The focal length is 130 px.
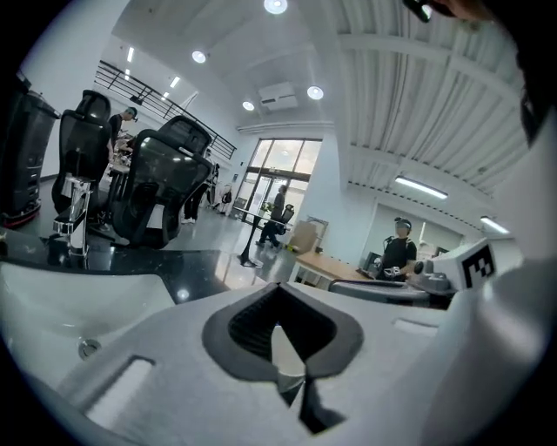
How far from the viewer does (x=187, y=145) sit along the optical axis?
57.8cm

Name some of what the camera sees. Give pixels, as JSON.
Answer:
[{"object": "mug", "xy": [286, 353]}]

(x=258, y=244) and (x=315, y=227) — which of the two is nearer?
(x=258, y=244)

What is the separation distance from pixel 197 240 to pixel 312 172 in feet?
12.954

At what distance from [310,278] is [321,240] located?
180.4 centimetres

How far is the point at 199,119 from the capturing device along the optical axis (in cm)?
376.3

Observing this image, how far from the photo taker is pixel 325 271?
4.060ft

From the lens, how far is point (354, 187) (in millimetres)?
3716

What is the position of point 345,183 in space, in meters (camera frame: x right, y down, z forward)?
(1.880, -1.066, 3.406)

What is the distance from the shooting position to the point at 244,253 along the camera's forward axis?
1.859 m

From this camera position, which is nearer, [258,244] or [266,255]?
[266,255]

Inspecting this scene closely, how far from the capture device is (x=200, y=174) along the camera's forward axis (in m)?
0.758

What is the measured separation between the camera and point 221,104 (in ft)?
13.244

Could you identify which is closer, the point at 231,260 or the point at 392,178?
the point at 231,260

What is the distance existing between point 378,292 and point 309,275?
2.438 meters

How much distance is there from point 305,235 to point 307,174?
7.307 feet

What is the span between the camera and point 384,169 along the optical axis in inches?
91.81

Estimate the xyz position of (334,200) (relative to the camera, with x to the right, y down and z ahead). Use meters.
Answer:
(1.759, -0.636, 3.909)
